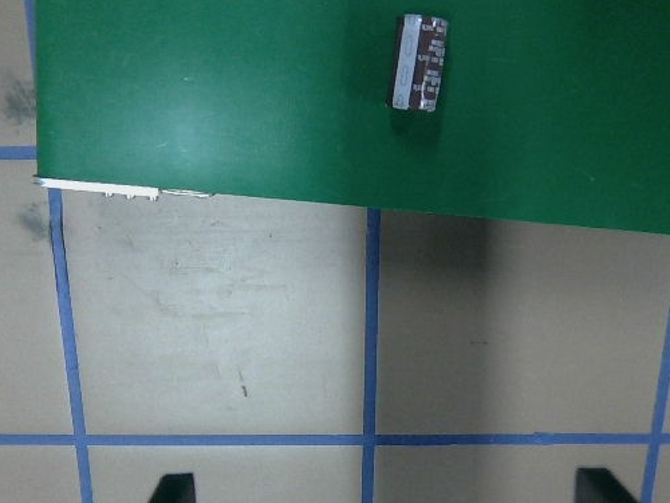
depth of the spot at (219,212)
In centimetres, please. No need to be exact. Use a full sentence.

From where the picture was taken, the spot at (219,212) is about 47 centimetres away.

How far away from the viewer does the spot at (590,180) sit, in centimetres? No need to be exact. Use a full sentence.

Seen from the camera, the spot at (590,180) lies at a depth of 40 centimetres.

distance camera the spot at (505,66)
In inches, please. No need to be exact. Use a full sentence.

The camera is separated from the spot at (505,66) by 15 inches.

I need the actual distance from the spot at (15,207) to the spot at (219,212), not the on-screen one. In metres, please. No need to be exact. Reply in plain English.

Straight-line distance, the spot at (15,207) to the spot at (219,212): 0.16 metres.

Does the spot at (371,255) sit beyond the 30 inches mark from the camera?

No.

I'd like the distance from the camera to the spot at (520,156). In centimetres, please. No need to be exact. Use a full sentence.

Measured from the camera, the spot at (520,156) is 40 centimetres away.

